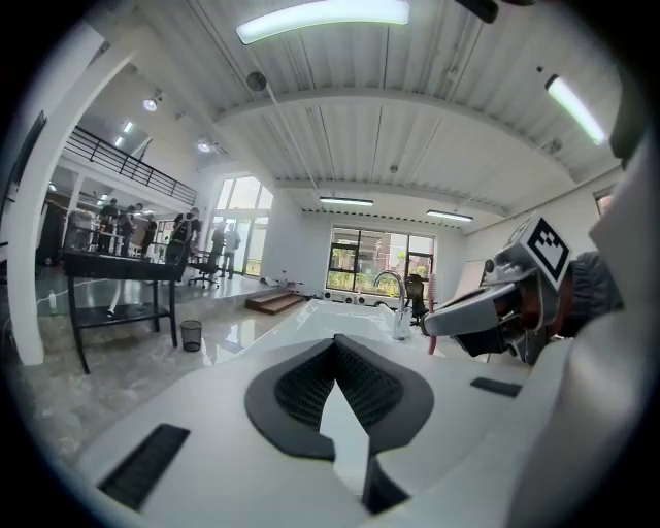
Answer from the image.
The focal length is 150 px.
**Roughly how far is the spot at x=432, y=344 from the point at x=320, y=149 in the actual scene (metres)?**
2.73 meters

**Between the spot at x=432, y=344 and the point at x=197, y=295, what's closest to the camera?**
The spot at x=432, y=344

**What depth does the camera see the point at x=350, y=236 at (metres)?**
4.89 meters

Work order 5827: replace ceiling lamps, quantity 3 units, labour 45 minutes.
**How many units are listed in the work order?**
3 units

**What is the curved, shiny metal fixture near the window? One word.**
Faucet

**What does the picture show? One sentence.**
A fisheye view from a gripper shows a bright, high-ceilinged room with a faucet, a large window, a dark table and several people standing in the background on the left.

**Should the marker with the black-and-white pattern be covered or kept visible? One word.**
Visible

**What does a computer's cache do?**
It keeps frequently used data close at hand so it can be accessed faster.

